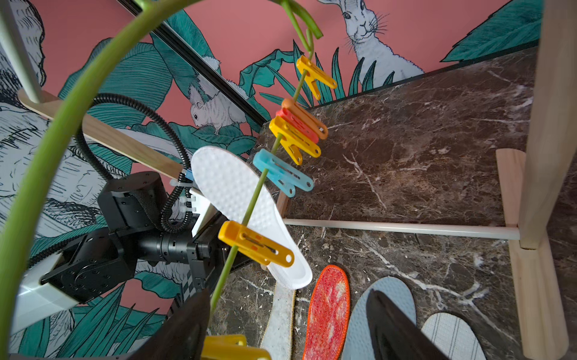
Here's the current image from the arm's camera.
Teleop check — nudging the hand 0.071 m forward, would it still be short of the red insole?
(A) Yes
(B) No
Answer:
A
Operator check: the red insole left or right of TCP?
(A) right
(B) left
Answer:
A
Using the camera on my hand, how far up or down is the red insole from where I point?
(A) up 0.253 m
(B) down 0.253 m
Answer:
B
